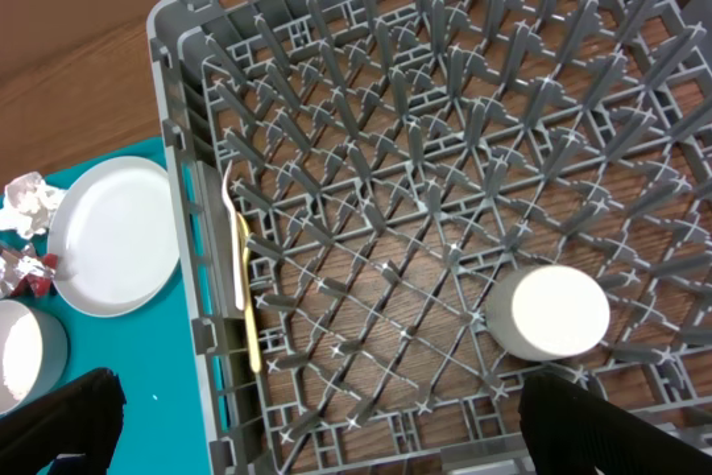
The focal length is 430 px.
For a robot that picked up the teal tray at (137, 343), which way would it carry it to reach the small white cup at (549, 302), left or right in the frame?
right
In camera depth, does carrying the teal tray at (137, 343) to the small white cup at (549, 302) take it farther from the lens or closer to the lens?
closer
